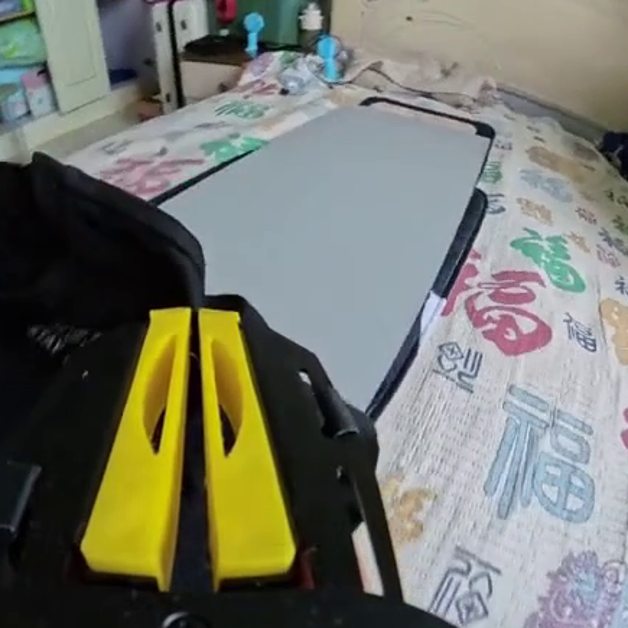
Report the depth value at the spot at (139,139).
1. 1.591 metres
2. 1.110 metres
2. 1.110 metres
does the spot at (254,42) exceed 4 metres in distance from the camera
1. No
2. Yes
1. No
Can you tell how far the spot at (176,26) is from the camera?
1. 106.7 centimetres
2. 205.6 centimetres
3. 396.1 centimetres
2. 205.6 centimetres
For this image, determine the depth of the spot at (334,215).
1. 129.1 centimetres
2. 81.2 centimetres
2. 81.2 centimetres
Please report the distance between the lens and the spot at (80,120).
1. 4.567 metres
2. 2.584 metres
2. 2.584 metres
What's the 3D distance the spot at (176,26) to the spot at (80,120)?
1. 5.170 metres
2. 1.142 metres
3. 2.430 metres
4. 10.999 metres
2. 1.142 metres
